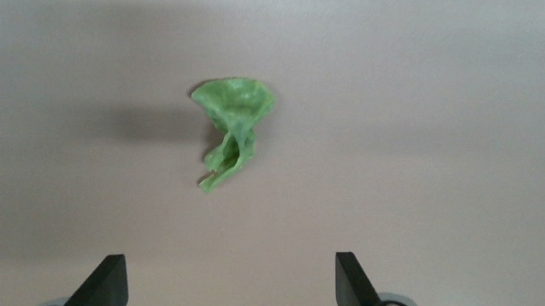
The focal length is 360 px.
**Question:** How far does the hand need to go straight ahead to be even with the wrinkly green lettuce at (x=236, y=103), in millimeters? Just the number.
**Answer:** 186

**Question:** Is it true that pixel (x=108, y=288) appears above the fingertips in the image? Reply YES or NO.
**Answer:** NO

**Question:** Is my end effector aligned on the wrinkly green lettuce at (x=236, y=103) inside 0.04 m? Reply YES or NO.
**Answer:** NO

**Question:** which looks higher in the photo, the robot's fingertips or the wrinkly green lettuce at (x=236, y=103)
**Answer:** the wrinkly green lettuce at (x=236, y=103)

